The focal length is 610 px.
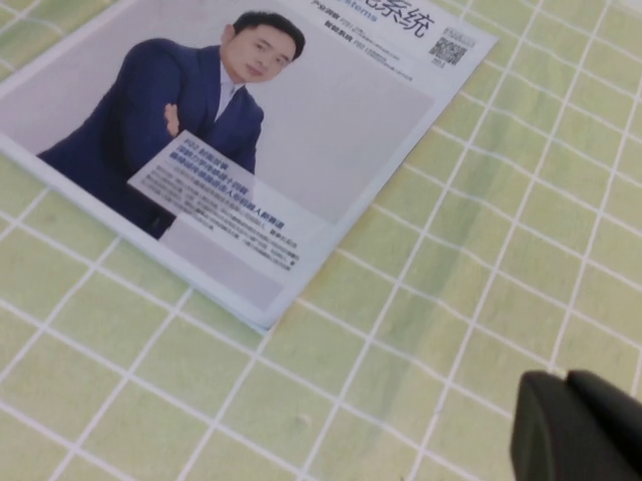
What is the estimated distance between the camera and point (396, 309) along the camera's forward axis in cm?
34.4

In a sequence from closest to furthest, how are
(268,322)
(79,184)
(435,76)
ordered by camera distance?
(268,322) < (79,184) < (435,76)

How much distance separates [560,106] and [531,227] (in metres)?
0.113

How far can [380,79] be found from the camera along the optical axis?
421 mm

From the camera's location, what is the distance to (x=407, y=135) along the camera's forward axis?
1.322 ft

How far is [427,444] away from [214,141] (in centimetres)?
21.2

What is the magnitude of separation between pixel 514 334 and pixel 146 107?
256 mm

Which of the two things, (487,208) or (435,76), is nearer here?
(487,208)

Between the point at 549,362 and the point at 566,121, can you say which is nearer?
the point at 549,362

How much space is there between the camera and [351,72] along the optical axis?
41.9 cm

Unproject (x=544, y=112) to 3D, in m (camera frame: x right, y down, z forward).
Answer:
(0.160, -0.101, 0.437)

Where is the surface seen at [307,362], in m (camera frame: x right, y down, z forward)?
(-0.006, 0.057, 0.319)

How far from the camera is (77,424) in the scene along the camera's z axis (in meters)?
0.285

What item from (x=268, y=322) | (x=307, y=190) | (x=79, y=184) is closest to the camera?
(x=268, y=322)

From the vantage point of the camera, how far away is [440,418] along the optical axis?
0.319 m

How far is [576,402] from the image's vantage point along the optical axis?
10.0cm

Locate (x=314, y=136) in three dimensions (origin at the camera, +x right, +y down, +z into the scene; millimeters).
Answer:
(-3, -74, 387)

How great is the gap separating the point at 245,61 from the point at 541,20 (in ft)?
0.798

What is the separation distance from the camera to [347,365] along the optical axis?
0.322 meters

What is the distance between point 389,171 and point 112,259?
17.5 centimetres

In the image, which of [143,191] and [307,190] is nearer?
[143,191]

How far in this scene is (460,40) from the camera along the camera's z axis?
1.489 ft

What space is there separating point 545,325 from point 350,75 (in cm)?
20.6
